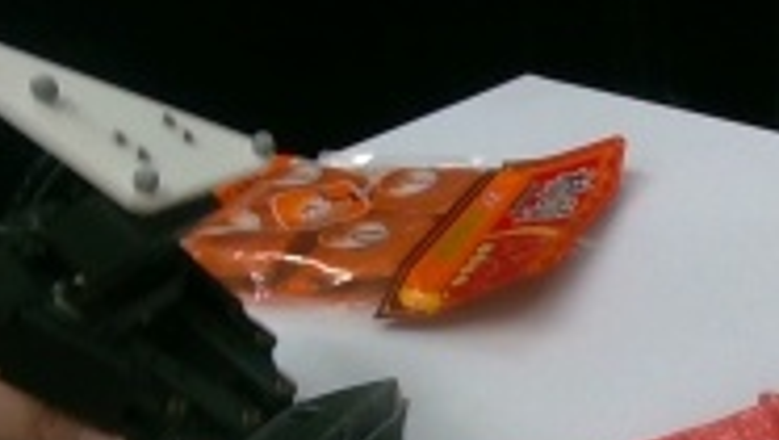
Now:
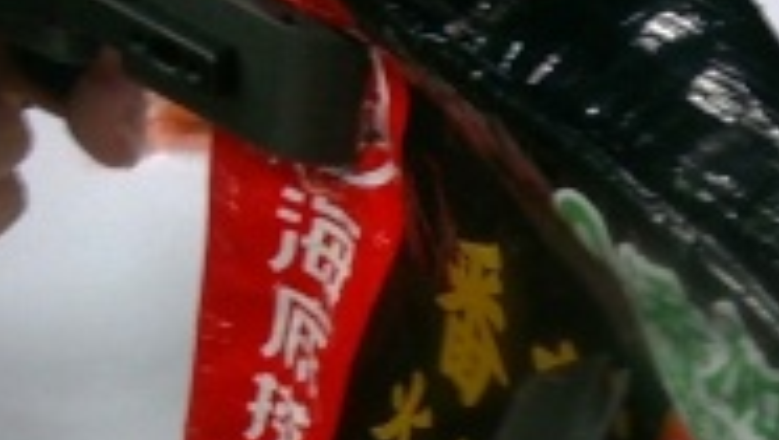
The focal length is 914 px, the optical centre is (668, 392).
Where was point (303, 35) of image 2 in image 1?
moved
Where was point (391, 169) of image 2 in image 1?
moved
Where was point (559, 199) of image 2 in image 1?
moved
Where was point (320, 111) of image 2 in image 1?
moved
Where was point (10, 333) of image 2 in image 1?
out of view
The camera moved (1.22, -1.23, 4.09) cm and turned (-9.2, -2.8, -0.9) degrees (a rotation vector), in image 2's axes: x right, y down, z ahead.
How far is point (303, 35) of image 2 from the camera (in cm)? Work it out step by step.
Same point in image 1: it moved, so can't triangulate
Depth ≈ 14.1 cm
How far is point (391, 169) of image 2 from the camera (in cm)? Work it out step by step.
Same point in image 1: it moved, so can't triangulate
Depth ≈ 15.1 cm
